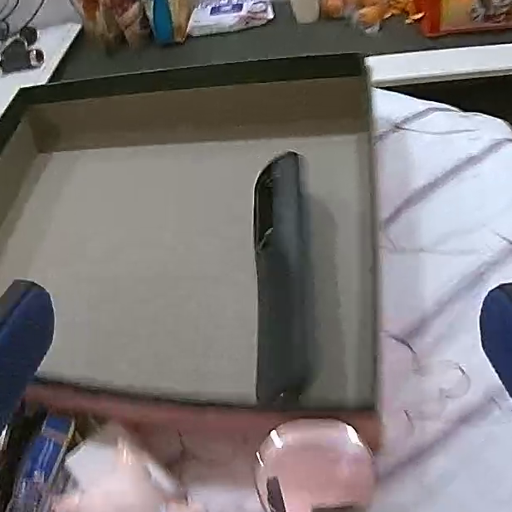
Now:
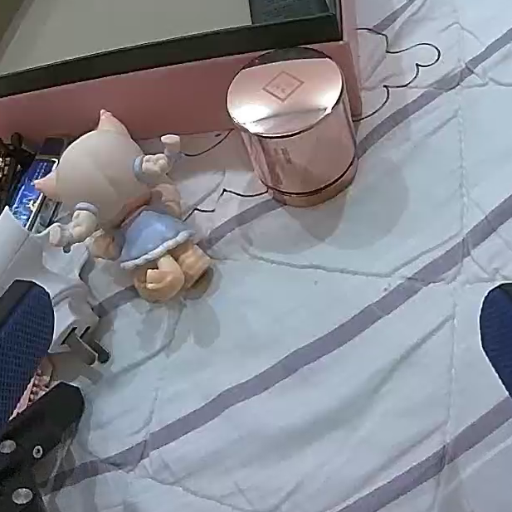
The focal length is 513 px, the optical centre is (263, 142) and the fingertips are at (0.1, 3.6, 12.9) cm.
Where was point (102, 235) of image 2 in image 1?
out of view
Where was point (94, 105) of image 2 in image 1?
[108, 410]
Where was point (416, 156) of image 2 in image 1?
[431, 503]
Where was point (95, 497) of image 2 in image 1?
out of view
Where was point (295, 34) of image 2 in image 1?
[328, 411]
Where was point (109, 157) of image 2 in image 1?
[134, 510]
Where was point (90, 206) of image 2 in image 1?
out of view
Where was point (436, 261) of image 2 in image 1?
out of view
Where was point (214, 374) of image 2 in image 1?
out of view
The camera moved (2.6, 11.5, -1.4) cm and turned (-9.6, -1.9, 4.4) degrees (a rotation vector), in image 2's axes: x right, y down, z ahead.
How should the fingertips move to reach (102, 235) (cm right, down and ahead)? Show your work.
In image 1: out of view, so can't triangulate
Depth ≈ 20.6 cm
Right of the camera ≈ -6.8 cm
Down from the camera ≈ 3.9 cm
Offset = (right, down, depth) - fingertips = (-6.8, 3.9, 20.6) - (0.1, 3.6, 12.9) = (-6.9, 0.3, 7.7) cm
Would closing now pinch that exact spot? no
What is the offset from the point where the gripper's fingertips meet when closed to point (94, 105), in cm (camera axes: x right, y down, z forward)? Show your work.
In image 1: (108, 410)
Lens distortion: too large to triangulate
Depth ≈ 25.1 cm
Right of the camera ≈ -8.6 cm
Down from the camera ≈ -1.9 cm
Offset = (right, down, depth) - fingertips = (-8.6, -1.9, 25.1) - (0.1, 3.6, 12.9) = (-8.7, -5.5, 12.2) cm
Would closing now pinch that exact spot? no
